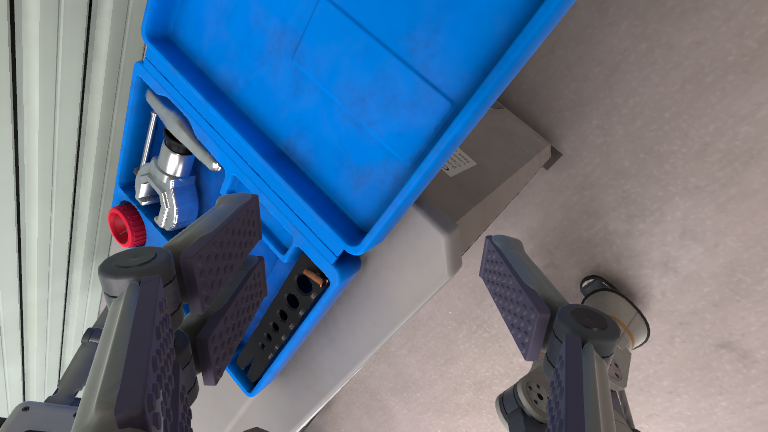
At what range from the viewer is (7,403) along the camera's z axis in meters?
1.006

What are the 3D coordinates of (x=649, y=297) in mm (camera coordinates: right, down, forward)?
(697, 214, 939)

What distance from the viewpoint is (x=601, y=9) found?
32.85 inches

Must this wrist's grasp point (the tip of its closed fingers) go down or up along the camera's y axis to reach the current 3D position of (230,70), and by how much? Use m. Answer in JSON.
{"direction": "up", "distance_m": 0.151}

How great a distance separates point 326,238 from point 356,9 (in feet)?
0.562

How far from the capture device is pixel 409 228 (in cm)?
29.3

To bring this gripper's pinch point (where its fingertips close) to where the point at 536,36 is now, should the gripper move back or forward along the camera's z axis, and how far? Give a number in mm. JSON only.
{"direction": "forward", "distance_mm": 63}

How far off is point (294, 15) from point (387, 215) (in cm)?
17.5

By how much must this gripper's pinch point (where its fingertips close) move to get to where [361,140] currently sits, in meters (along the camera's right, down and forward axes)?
(-0.013, -0.077, 0.147)

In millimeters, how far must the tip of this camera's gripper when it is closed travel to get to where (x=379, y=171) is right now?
155

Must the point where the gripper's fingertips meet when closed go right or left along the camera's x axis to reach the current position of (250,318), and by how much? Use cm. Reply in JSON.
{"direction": "left", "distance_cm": 4.4}

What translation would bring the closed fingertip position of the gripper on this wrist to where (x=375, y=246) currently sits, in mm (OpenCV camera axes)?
(-3, 8, 184)

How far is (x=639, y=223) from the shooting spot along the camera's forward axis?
907 mm

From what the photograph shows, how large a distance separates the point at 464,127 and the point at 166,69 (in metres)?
0.289

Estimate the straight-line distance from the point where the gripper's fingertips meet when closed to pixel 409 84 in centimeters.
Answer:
16.2

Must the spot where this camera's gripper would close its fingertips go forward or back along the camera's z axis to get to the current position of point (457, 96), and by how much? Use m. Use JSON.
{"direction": "forward", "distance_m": 0.105}

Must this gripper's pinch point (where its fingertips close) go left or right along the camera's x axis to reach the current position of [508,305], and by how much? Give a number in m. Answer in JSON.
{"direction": "right", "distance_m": 0.044}

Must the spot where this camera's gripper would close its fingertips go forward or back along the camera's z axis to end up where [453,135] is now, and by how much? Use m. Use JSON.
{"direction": "forward", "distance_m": 0.091}

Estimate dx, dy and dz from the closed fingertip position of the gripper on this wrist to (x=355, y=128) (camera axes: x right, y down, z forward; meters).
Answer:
(-0.018, -0.087, 0.147)

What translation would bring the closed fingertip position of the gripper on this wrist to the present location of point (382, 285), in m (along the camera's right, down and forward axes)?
(0.003, 0.044, 0.191)
